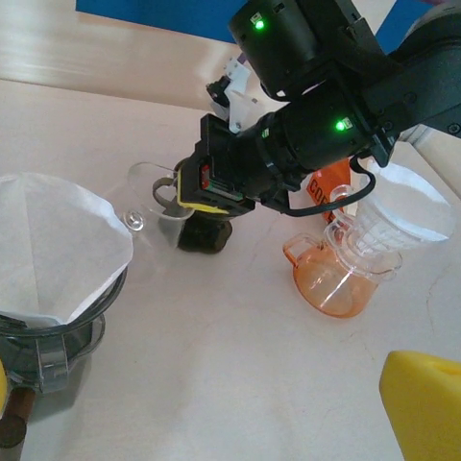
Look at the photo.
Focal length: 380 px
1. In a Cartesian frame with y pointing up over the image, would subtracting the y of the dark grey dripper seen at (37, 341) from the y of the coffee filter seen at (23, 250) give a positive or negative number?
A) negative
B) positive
B
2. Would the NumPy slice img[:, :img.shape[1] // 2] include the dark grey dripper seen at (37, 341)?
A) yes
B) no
A
